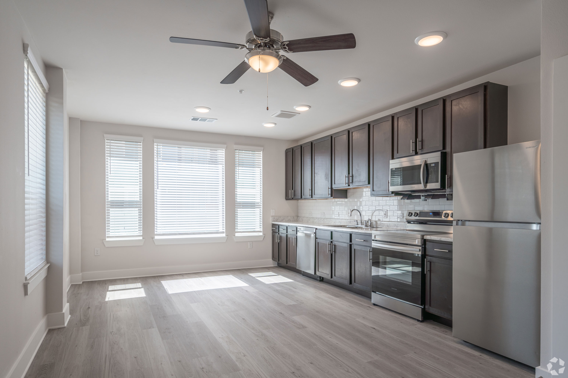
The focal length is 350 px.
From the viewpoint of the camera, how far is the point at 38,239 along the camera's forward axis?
3.13 meters

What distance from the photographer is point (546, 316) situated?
2197mm

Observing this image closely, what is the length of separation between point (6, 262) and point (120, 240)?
3545 mm

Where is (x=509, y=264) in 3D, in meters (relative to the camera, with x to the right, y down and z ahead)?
(1.69, 0.56, 2.61)

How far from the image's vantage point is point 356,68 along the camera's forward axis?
3324 mm

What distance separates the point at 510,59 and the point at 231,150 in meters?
4.55

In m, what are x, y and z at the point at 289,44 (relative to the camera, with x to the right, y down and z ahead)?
(0.03, -0.94, 2.28)

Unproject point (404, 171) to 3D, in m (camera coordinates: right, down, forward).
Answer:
(1.40, -0.20, 4.06)

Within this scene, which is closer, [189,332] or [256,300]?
[189,332]

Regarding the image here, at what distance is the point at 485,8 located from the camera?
233 centimetres

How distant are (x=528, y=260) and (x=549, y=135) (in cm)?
90

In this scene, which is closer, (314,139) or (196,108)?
(196,108)

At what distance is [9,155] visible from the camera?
2232mm

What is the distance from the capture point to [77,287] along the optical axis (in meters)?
4.97

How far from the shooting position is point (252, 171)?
671 centimetres

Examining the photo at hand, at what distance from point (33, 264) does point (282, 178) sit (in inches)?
182

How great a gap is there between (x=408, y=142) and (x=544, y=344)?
2.40m

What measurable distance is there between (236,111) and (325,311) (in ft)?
9.36

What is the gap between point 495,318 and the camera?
8.84 feet

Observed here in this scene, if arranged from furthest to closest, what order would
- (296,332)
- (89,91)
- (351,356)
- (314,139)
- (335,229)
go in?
(314,139) > (335,229) > (89,91) > (296,332) > (351,356)

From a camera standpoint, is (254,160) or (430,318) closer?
(430,318)

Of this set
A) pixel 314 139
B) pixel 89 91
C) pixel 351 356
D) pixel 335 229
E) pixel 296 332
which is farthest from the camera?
pixel 314 139

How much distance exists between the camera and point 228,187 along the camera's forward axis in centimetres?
646
